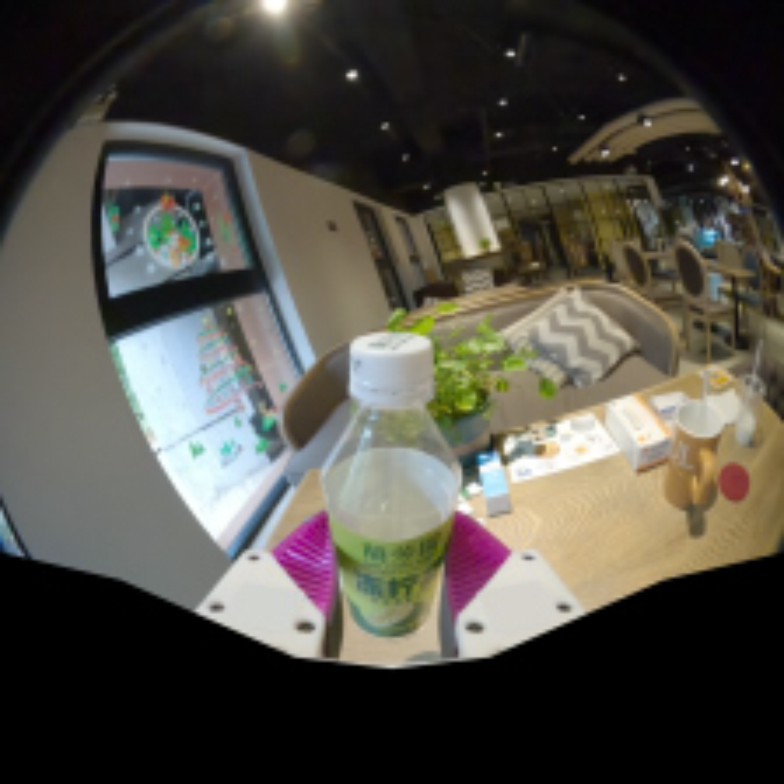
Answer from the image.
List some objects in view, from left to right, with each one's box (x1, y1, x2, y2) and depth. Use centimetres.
1. gray sofa: [284, 280, 679, 486], 148.0 cm
2. green potted plant: [388, 301, 556, 458], 47.3 cm
3. small blue box: [476, 452, 511, 518], 45.7 cm
4. white printed paper: [500, 413, 620, 483], 50.0 cm
5. gray zigzag pillow: [528, 294, 640, 388], 110.8 cm
6. white tissue box: [606, 396, 672, 472], 36.7 cm

